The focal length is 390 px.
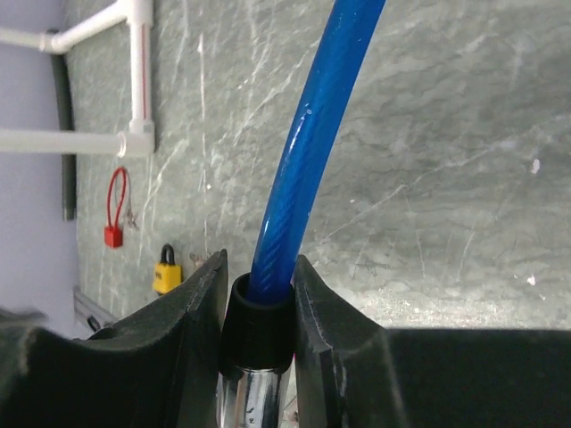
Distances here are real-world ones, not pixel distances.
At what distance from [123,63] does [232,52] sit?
0.277 metres

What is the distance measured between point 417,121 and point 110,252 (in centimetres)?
60.8

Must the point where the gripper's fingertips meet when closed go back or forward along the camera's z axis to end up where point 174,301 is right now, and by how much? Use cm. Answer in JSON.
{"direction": "back", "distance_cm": 5.6}

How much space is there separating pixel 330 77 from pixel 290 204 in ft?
0.117

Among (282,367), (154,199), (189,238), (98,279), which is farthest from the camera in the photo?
(98,279)

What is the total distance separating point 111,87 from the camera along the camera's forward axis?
62.9cm

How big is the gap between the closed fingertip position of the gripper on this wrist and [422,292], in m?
0.177

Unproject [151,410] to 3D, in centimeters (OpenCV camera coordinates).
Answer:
(-2.1, 3.1, 6.0)

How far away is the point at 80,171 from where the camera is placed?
0.773 metres

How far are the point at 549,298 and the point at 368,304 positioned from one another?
125mm

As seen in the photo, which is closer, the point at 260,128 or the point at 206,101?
the point at 260,128

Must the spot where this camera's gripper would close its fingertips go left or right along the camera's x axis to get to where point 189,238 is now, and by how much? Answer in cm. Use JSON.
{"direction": "left", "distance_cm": 11.5}

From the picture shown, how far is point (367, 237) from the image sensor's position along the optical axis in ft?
1.022

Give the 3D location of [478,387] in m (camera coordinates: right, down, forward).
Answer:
(0.015, 0.014, 0.031)

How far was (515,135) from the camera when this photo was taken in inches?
9.17

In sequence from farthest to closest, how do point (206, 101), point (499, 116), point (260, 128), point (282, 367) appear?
point (206, 101) > point (260, 128) > point (499, 116) > point (282, 367)

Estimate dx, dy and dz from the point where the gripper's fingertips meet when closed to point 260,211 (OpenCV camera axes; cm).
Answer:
(-1.5, -2.0, 24.7)

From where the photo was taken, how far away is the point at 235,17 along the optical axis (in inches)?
15.72

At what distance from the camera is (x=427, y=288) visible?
280mm

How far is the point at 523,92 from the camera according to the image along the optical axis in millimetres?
228

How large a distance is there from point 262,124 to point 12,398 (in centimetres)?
36.9

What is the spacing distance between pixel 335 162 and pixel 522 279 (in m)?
0.158

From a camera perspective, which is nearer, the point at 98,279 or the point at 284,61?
the point at 284,61

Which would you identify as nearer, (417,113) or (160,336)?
(160,336)

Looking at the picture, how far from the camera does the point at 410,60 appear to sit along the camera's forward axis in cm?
27.3

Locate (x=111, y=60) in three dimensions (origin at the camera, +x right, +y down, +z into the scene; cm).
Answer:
(-28.4, -25.1, 61.9)

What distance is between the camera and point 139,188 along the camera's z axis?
0.590 m
